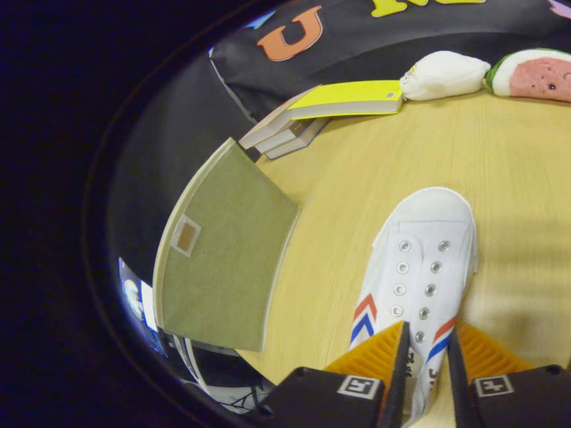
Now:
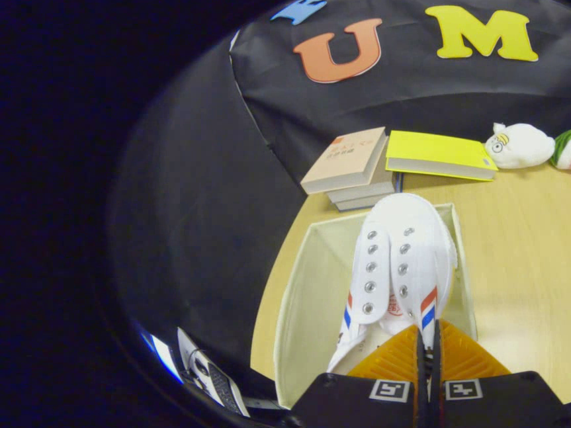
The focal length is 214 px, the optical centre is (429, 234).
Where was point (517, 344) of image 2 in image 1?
hidden
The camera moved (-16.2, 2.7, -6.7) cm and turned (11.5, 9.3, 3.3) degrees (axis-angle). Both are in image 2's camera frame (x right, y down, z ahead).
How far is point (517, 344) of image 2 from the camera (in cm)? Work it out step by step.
Match in image 1: hidden, so can't triangulate
Estimated depth ≈ 18.2 cm
